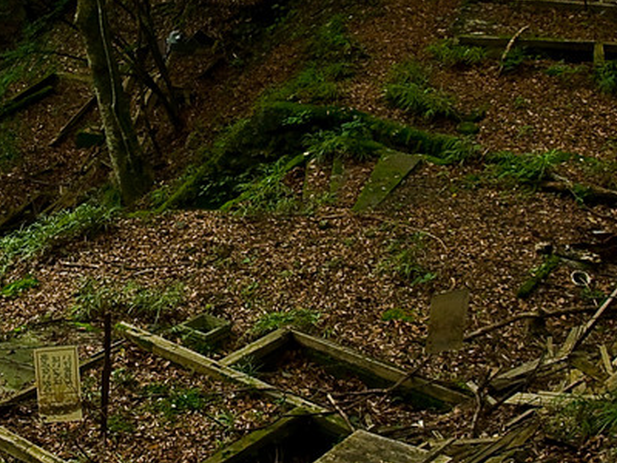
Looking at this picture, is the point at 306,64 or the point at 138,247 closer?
the point at 138,247

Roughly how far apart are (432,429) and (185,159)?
23.9 ft

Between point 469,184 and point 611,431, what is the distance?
5113mm

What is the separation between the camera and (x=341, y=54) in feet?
44.2

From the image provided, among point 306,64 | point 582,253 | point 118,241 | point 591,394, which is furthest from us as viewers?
point 306,64

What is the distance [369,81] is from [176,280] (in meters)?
4.66

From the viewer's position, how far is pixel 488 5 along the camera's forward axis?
14025 mm

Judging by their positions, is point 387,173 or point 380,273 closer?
point 380,273

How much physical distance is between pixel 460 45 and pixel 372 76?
1211 mm

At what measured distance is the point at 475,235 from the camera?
932 cm

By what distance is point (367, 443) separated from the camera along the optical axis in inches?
247

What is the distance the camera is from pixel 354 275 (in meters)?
8.96

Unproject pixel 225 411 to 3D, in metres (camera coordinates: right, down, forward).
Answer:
(-0.61, 1.29, 7.04)

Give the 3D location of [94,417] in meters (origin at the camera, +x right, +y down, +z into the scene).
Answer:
(-1.59, 1.39, 7.12)

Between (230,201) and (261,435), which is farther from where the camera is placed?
(230,201)

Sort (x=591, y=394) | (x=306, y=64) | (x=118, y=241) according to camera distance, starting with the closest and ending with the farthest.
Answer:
1. (x=591, y=394)
2. (x=118, y=241)
3. (x=306, y=64)

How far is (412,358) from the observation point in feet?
25.0

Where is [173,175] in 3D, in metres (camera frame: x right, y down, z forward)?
(-1.78, -0.74, 12.65)

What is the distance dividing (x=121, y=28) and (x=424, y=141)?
7654 mm

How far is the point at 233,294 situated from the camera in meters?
8.94

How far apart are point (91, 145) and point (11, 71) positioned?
6.13ft

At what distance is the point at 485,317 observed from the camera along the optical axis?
8174 mm

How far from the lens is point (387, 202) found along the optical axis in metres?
10.1
